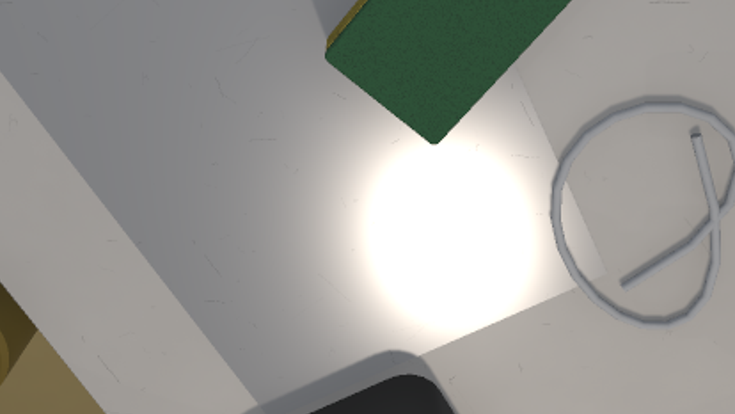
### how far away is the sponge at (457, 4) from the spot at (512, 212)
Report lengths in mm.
The distance is about 138 millimeters.

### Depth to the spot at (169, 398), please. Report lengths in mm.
About 471 millimeters.

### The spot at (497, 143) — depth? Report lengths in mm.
Approximately 393 millimeters.

